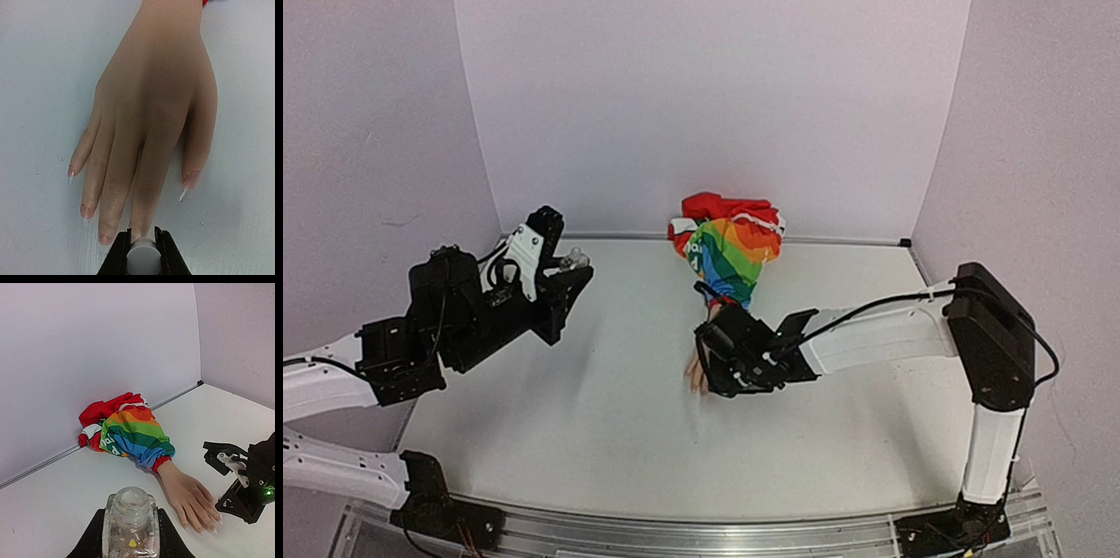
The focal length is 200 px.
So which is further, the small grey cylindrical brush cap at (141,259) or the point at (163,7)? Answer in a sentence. The point at (163,7) is deeper.
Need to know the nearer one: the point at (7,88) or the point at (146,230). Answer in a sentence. The point at (146,230) is the nearer one.
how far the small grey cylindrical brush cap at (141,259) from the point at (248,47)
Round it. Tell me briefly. About 18 cm.
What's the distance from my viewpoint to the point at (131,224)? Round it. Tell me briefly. About 12 cm from the camera.
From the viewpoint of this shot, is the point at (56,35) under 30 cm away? yes
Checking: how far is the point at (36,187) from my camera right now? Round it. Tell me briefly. Depth: 16 cm.
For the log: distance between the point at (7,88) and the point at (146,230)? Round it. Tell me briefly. Looks like 21 cm.
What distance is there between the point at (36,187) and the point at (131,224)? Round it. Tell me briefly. 10 cm or so.
